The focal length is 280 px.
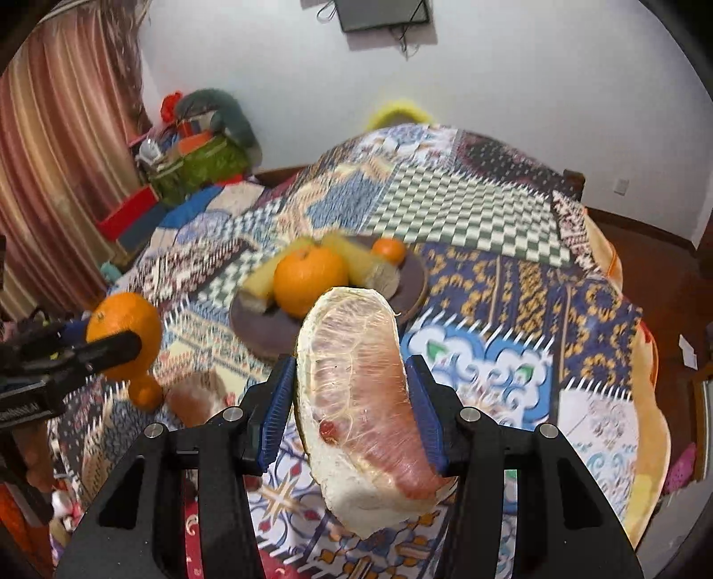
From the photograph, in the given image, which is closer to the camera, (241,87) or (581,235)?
(581,235)

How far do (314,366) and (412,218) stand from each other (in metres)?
0.28

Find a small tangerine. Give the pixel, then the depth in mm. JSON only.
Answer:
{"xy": [145, 392], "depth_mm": 191}

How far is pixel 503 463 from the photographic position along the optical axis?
2.05 inches

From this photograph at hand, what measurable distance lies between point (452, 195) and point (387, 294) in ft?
0.76

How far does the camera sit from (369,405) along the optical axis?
0.10 m

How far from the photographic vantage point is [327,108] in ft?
3.89

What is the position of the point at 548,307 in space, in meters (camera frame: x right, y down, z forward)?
(0.169, 0.010, 0.187)

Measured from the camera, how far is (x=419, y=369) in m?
0.10

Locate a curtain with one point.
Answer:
[58,178]

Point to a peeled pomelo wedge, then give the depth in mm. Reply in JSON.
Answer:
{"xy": [361, 401], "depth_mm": 101}

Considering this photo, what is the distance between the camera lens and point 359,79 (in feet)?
3.35

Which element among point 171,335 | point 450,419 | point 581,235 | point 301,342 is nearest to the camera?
point 450,419

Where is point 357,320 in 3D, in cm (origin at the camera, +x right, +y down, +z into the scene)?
(0.4, 1.2, 12.9)

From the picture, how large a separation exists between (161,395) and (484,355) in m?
0.28

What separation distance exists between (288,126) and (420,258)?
4.791ft

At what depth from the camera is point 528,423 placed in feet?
0.48

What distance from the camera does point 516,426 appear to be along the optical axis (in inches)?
5.65

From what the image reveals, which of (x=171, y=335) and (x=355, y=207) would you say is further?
(x=355, y=207)

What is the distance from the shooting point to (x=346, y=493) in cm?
7.9
